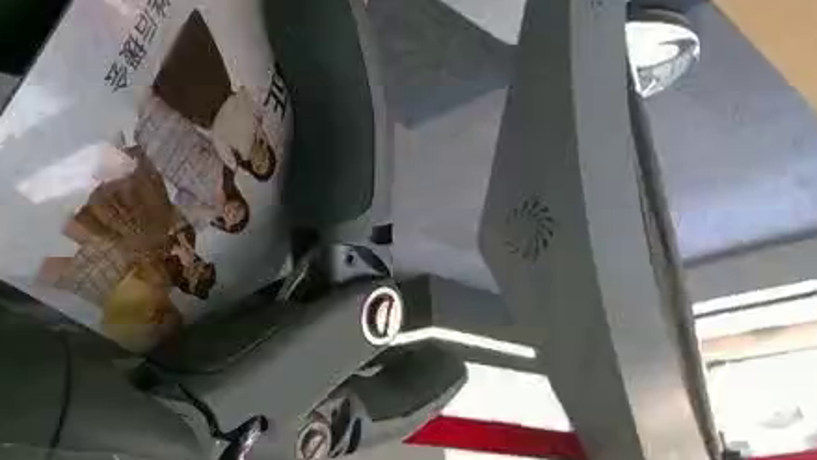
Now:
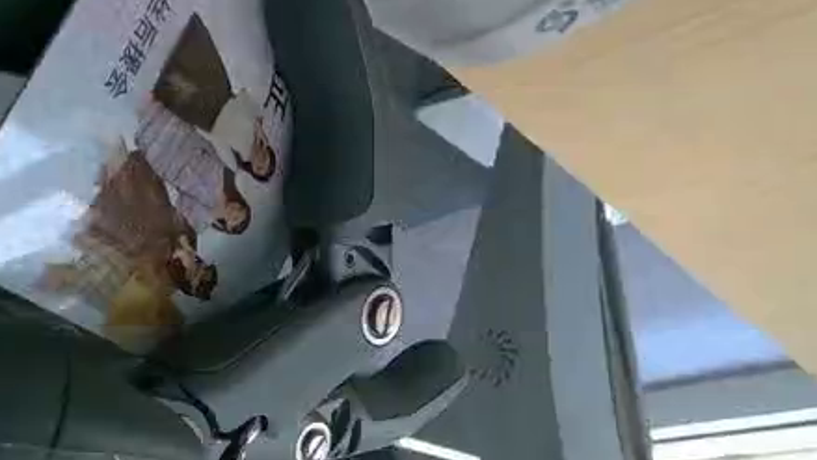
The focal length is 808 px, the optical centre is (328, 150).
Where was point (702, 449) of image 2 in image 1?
[740, 322]
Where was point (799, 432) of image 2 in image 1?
out of view
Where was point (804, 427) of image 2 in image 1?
out of view
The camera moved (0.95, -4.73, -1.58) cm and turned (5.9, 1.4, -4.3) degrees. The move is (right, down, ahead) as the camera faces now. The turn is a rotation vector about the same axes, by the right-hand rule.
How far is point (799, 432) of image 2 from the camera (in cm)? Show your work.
In image 1: out of view, so can't triangulate
Depth by eye ≈ 300.3 cm
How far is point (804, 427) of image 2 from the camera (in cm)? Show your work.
In image 1: out of view, so can't triangulate
Depth by eye ≈ 299.9 cm
